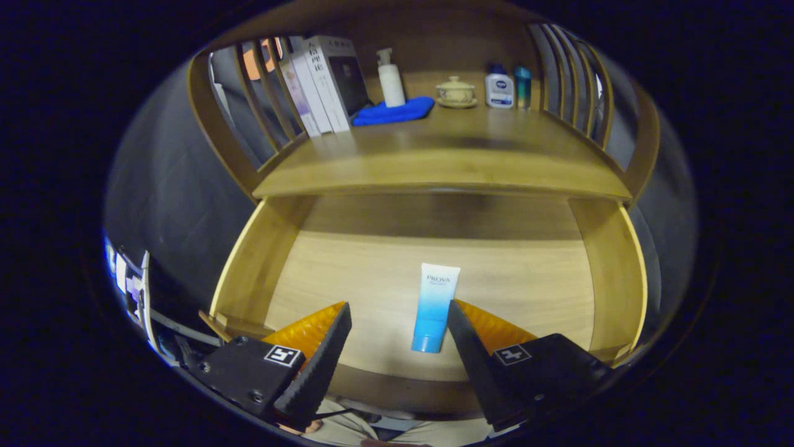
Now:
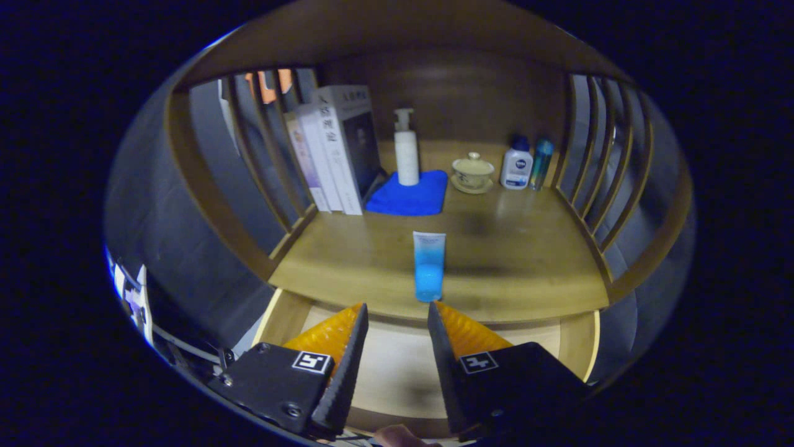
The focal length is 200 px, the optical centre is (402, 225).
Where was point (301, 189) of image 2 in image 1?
[292, 121]
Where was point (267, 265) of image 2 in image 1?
[254, 178]
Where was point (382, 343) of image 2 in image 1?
[374, 258]
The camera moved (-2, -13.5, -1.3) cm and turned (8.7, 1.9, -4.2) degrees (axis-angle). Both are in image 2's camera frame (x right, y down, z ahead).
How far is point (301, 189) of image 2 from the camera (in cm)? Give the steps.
Same point in image 1: (292, 121)
Lens distortion: too large to triangulate
Estimated depth: about 34.5 cm
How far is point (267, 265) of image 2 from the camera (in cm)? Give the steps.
Same point in image 1: (254, 178)
Lens distortion: too large to triangulate
Estimated depth: about 25.6 cm
